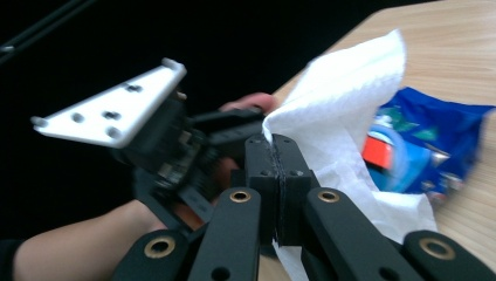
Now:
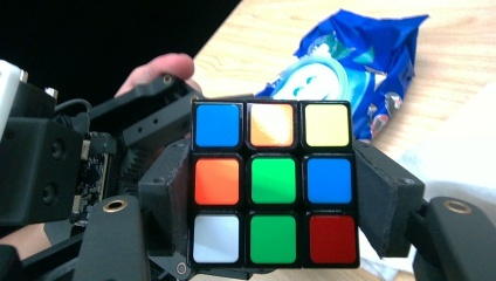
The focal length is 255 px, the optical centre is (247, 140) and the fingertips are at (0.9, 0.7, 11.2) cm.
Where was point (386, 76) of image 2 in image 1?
[448, 156]
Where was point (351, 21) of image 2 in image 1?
[416, 99]
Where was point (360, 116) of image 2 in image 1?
[414, 189]
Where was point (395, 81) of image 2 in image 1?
[456, 162]
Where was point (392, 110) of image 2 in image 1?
[451, 191]
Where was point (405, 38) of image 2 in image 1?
[471, 123]
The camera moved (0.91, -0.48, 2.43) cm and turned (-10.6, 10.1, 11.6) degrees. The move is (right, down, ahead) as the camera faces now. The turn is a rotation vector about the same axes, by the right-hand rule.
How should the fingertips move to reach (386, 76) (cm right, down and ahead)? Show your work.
Match in image 1: (448, 156)
Lens distortion: small
Without the rotation = (448, 156) rotated by (10.6, -10.1, -11.6) degrees = (381, 77)
Parallax in x = 381 - 386 = -5 px, too small to triangulate
Estimated depth ≈ 20.1 cm
Right of the camera ≈ 11.1 cm
Down from the camera ≈ -5.1 cm
From the fingertips = (right, down, depth) - fingertips = (11.1, -5.1, 20.1) - (0.9, 0.7, 11.2) = (10.2, -5.8, 8.9) cm
Would closing now pinch that exact spot? no
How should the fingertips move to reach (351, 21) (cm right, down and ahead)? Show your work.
Match in image 1: (416, 99)
Lens distortion: small
Without the rotation = (416, 99) rotated by (10.6, -10.1, -11.6) degrees = (350, 27)
Parallax in y = 27 - 21 = 6 px, too small to triangulate
Estimated depth ≈ 26.2 cm
Right of the camera = (x - centre x) × depth / focal length = (351 - 247) × 26.2 / 255 = 10.7 cm
Down from the camera = (y - centre y) × depth / focal length = (21 - 140) × 26.2 / 255 = -12.2 cm
From the fingertips = (right, down, depth) - fingertips = (10.7, -12.2, 26.2) - (0.9, 0.7, 11.2) = (9.8, -12.9, 15.0) cm
Would closing now pinch that exact spot? no
